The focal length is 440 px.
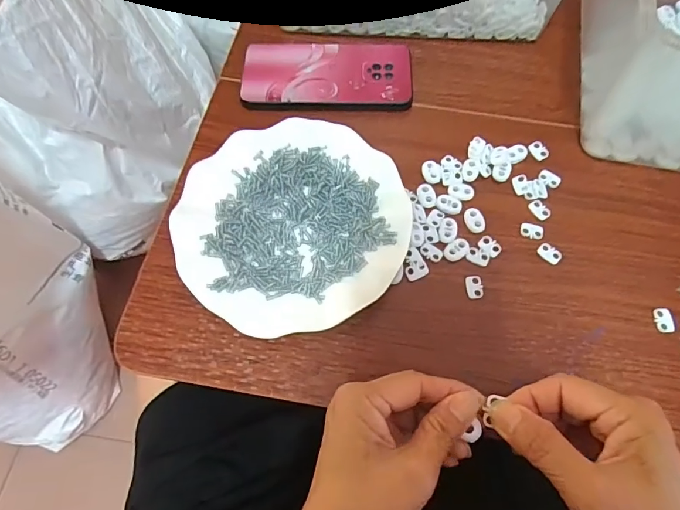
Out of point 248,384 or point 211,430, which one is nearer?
point 248,384

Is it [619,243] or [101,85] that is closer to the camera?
[619,243]

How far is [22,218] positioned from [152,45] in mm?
295

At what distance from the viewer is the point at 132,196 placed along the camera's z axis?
0.714m

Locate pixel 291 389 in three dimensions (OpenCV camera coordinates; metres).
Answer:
(-0.036, 0.099, 0.323)

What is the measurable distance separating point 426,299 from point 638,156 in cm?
23.8

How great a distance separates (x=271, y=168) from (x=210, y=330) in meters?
0.145

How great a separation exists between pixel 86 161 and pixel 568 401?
2.272ft

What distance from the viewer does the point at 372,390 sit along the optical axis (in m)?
0.244

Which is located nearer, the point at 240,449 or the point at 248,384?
the point at 248,384

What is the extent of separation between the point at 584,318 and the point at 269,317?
0.243 m

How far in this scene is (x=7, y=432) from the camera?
28.20 inches

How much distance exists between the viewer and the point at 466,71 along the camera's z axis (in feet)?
1.433

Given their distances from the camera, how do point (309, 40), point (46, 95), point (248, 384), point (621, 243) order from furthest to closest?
point (46, 95) > point (309, 40) > point (621, 243) > point (248, 384)

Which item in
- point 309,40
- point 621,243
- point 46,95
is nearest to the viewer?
point 621,243

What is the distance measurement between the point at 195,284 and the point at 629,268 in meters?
0.347

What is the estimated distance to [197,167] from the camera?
0.376 meters

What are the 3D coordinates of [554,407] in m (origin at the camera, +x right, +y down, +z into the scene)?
(0.122, 0.086, 0.242)

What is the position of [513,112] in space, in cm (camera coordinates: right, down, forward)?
(16.7, -13.7, 41.4)

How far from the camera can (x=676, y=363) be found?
0.317 meters

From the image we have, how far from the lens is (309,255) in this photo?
1.175ft

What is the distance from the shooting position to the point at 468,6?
0.423 m

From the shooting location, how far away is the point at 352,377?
324mm
